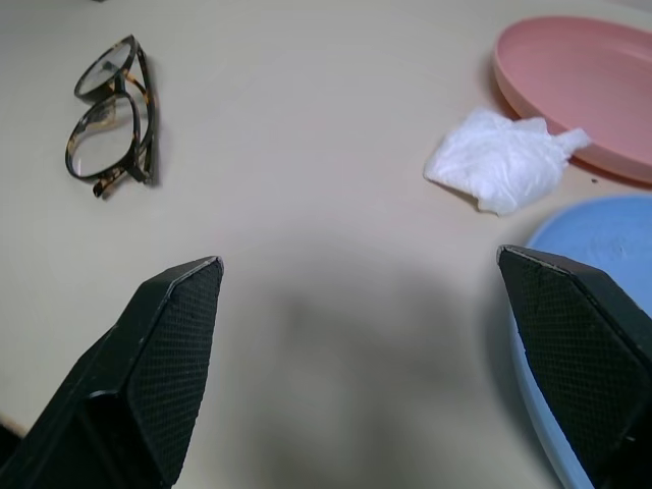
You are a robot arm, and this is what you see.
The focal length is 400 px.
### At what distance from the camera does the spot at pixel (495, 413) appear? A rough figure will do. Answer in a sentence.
Relative to the camera, the spot at pixel (495, 413) sits at a depth of 15 cm.

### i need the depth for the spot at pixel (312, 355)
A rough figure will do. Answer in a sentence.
The spot at pixel (312, 355) lies at roughly 16 cm from the camera.

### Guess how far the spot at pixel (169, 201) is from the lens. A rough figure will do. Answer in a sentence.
The picture puts the spot at pixel (169, 201) at a depth of 20 cm.

